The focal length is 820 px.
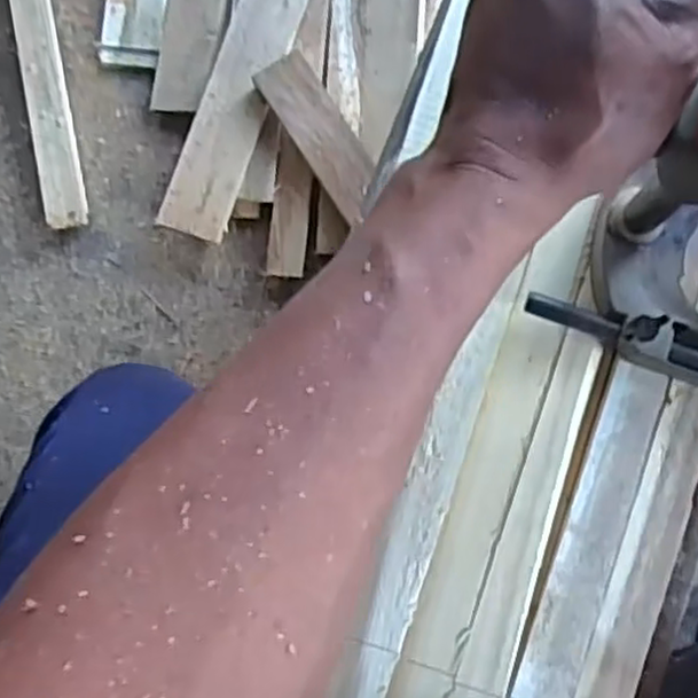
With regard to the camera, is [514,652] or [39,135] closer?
[514,652]

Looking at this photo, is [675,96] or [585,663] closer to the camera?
[675,96]

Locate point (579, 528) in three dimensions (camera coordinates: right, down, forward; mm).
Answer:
(121, 95, 421)

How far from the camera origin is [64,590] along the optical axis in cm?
19.3

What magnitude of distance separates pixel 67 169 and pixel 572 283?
739 millimetres

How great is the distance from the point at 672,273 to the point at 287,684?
311 millimetres

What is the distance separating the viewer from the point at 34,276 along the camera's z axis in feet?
3.336

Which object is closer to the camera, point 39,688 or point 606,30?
point 39,688

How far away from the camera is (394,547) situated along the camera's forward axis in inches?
16.60

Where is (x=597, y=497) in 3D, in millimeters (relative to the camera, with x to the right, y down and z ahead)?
(131, 79, 422)

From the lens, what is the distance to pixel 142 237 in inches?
39.92

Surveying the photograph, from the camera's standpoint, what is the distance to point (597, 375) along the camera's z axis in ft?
1.424

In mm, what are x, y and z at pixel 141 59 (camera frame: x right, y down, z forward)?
(-253, -357, 1041)

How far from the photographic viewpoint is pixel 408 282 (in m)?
0.232

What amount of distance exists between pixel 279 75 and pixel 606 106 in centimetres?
76.6

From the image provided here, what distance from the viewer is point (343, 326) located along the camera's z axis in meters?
0.227

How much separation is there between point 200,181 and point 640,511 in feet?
2.277

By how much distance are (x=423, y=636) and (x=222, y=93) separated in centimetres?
73.9

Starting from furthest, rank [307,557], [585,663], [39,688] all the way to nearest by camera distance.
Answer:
[585,663] > [307,557] > [39,688]

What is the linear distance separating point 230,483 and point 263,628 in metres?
0.036

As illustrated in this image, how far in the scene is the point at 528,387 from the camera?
432 millimetres

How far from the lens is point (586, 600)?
0.416 meters

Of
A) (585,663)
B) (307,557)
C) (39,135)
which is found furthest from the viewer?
(39,135)
